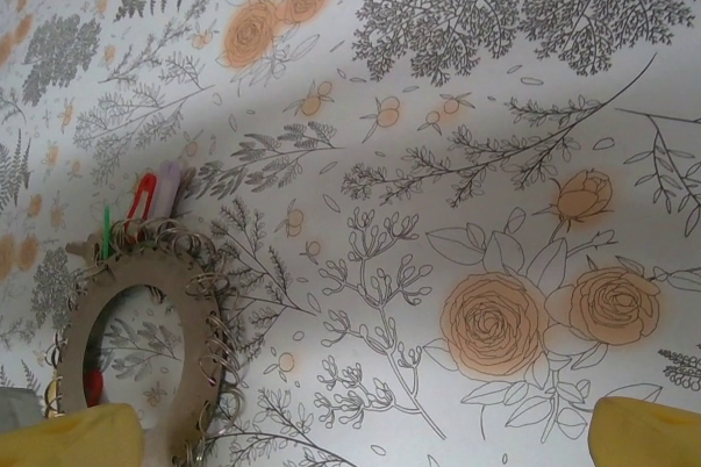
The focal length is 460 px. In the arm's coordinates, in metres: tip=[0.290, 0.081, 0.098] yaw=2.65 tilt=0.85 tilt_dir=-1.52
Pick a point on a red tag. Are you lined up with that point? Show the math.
Red tag: pixel (141, 192)
Spot straight below the gripper: (483, 397)
Offset right in the image ≈ -0.209 m
Offset up in the image ≈ 0.124 m
Image right, in the arm's axes = (cos(yaw), sin(yaw)) = (cos(2.65), sin(2.65)) = (-0.882, 0.472)
Image up, in the arm's axes = (-sin(yaw), cos(yaw)) = (-0.472, -0.882)
Move = offset right × image right + offset up × image up = -0.209 × (-0.882, 0.472) + 0.124 × (-0.472, -0.882) = (0.126, -0.208) m
Goal = tip + move = (0.290, 0.081) + (0.126, -0.208) = (0.416, -0.127) m
Distance to move = √(0.126² + (-0.208)²) = 0.243 m
Lined up (within 0.02 m)? 0.243 ≥ 0.02, so no
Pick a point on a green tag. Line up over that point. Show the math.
Green tag: pixel (106, 232)
Spot straight below the gripper: (483, 397)
Offset right in the image ≈ -0.227 m
Offset up in the image ≈ 0.097 m
Image right, in the arm's axes = (cos(yaw), sin(yaw)) = (cos(2.65), sin(2.65)) = (-0.882, 0.472)
Image up, in the arm's axes = (-sin(yaw), cos(yaw)) = (-0.472, -0.882)
Move = offset right × image right + offset up × image up = -0.227 × (-0.882, 0.472) + 0.097 × (-0.472, -0.882) = (0.154, -0.193) m
Goal = tip + move = (0.290, 0.081) + (0.154, -0.193) = (0.444, -0.112) m
Distance to move = √(0.154² + (-0.193)²) = 0.247 m
Lined up to begin with (within 0.02 m)? 0.247 ≥ 0.02, so no
